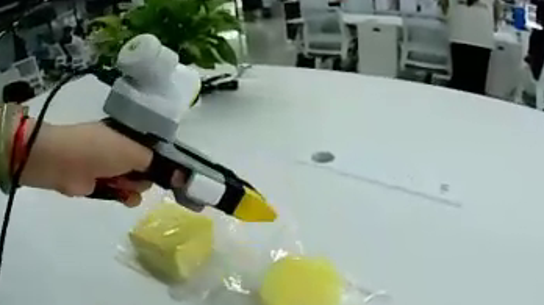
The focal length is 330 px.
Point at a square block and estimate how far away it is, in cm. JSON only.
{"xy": [171, 241], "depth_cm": 35.6}
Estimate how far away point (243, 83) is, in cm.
107.8
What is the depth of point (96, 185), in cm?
27.4
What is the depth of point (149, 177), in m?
0.275
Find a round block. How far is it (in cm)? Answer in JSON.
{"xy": [299, 294], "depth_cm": 27.5}
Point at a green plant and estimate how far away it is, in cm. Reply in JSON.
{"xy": [189, 25], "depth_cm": 72.5}
